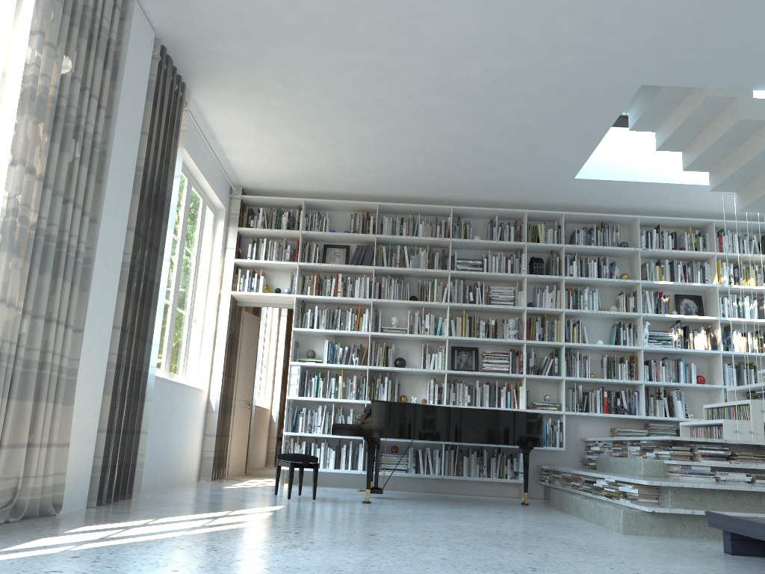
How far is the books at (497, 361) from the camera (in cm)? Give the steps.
Endpoints: (482, 361), (508, 361)
Physical span: about 29.3 cm
Span in the image = 508 - 482 = 26 px
Focal length: about 660 px
Distance = focal length * physical span / span in the image = 660 * 29.3 / 26 = 743.8 cm
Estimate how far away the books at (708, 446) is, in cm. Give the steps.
Endpoints: (690, 446), (728, 446)
Physical span: about 29.0 cm
Span in the image = 728 - 690 = 38 px
Distance = focal length * physical span / span in the image = 660 * 29.0 / 38 = 503.7 cm
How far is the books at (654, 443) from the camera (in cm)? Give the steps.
Endpoints: (640, 443), (671, 443)
Physical span: about 25.9 cm
Span in the image = 671 - 640 = 31 px
Distance = focal length * physical span / span in the image = 660 * 25.9 / 31 = 551.4 cm
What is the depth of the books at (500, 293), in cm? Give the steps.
Endpoints: (490, 293), (514, 293)
Physical span: about 27.6 cm
Span in the image = 514 - 490 = 24 px
Distance = focal length * physical span / span in the image = 660 * 27.6 / 24 = 759.0 cm
